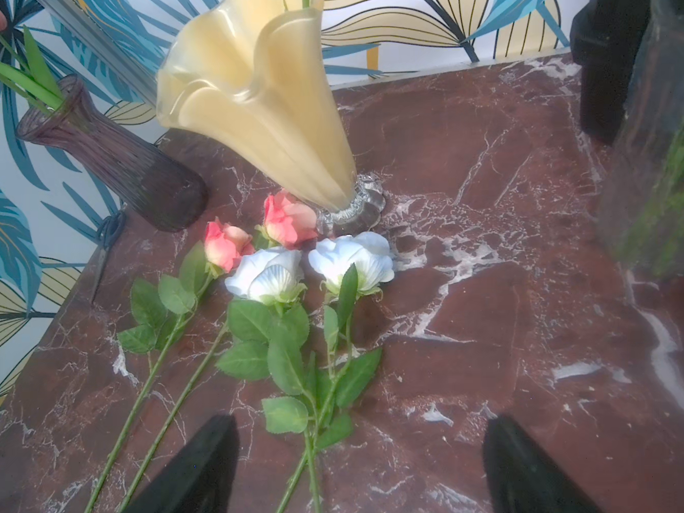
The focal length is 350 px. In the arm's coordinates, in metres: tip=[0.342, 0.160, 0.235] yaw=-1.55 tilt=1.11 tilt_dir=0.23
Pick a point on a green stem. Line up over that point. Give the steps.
Green stem: pixel (152, 376)
Where the gripper would land: (468, 470)
Error right in the image ≈ -0.369 m
Error up in the image ≈ 0.093 m
Image right, in the arm's axes = (cos(yaw), sin(yaw)) = (cos(-1.55), sin(-1.55)) = (0.021, -1.000)
Image up, in the arm's axes = (-sin(yaw), cos(yaw)) = (1.000, 0.021)
Move = error right × image right + error up × image up = -0.369 × (0.021, -1.000) + 0.093 × (1.000, 0.021) = (0.085, 0.371) m
Target = tip + move = (0.342, 0.160) + (0.085, 0.371) = (0.427, 0.531) m
Distance to move = √(0.085² + 0.371²) = 0.381 m
Lined up before the move (within 0.02 m)? 0.381 ≥ 0.02, so no
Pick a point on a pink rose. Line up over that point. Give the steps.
Pink rose: pixel (227, 240)
Where the gripper would land: (468, 470)
Error right in the image ≈ -0.249 m
Error up in the image ≈ 0.225 m
Image right, in the arm's axes = (cos(yaw), sin(yaw)) = (cos(-1.55), sin(-1.55)) = (0.021, -1.000)
Image up, in the arm's axes = (-sin(yaw), cos(yaw)) = (1.000, 0.021)
Move = error right × image right + error up × image up = -0.249 × (0.021, -1.000) + 0.225 × (1.000, 0.021) = (0.220, 0.254) m
Target = tip + move = (0.342, 0.160) + (0.220, 0.254) = (0.562, 0.414) m
Distance to move = √(0.220² + 0.254²) = 0.336 m
Lined up before the move (within 0.02 m)? 0.336 ≥ 0.02, so no
